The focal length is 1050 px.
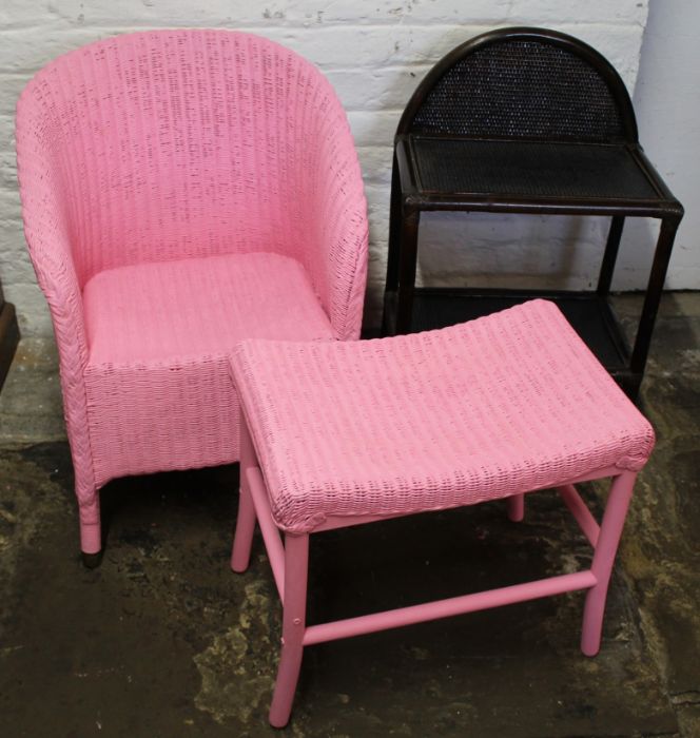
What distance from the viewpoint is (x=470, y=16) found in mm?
2039

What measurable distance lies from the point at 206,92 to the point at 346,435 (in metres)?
0.77

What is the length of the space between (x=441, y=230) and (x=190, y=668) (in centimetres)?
114

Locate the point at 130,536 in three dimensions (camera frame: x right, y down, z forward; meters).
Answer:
(-0.40, 0.30, 1.92)

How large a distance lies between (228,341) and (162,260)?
1.09 ft

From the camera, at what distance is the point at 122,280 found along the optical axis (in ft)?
6.28

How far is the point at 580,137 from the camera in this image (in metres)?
2.04

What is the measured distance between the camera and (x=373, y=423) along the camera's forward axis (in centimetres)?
148

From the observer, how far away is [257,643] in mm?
1731

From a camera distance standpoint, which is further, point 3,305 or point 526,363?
point 3,305

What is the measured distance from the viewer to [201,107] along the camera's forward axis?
6.21 feet

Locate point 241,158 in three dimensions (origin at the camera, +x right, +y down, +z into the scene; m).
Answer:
(-0.20, -0.39, 1.94)

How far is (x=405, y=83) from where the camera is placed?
6.92 feet

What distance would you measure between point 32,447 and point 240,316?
1.93ft

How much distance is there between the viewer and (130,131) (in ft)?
6.16

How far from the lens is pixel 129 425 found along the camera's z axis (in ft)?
5.64

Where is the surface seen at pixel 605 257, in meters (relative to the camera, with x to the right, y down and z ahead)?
(0.55, -0.24, 2.29)

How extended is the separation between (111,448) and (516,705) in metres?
0.77

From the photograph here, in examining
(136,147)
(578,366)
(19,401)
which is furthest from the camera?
(19,401)

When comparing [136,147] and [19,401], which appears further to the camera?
[19,401]

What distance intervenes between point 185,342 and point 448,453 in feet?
1.75

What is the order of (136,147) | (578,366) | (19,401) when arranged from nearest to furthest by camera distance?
(578,366)
(136,147)
(19,401)

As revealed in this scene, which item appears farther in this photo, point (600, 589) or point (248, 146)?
point (248, 146)
